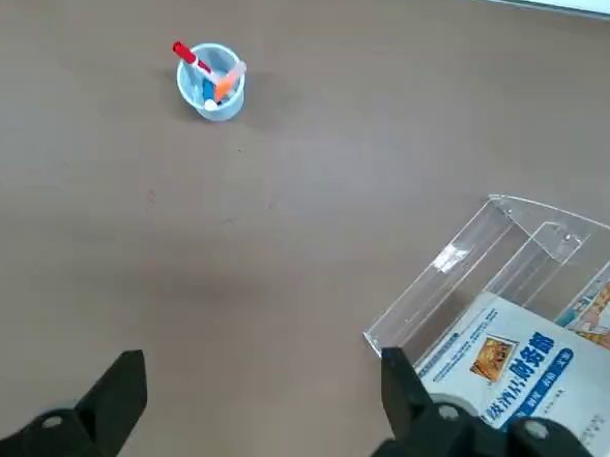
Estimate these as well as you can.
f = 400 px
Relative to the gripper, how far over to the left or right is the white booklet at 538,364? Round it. 12 inches to the right.
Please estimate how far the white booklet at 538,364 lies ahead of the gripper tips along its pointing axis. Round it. Looks like 11 inches.
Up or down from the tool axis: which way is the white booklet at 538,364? Shift down.
